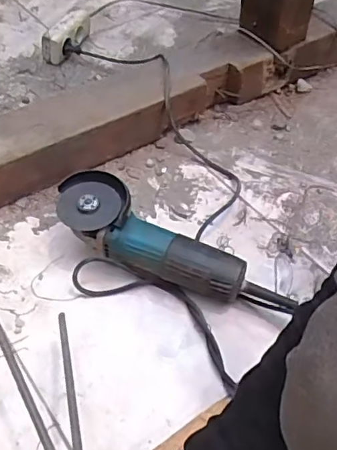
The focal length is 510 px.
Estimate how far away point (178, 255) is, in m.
0.654
